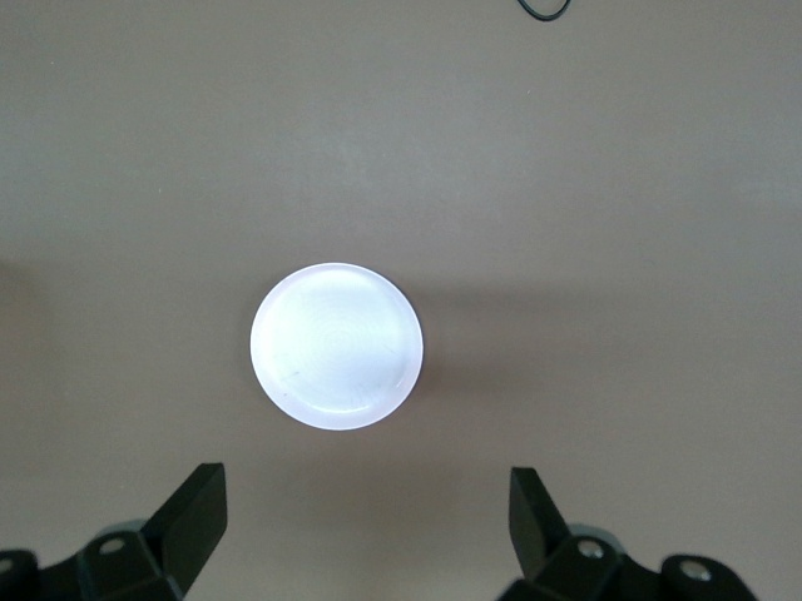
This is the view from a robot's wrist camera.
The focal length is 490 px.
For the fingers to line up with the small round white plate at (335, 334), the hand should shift 62 mm left.
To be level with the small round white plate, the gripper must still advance 373 mm.
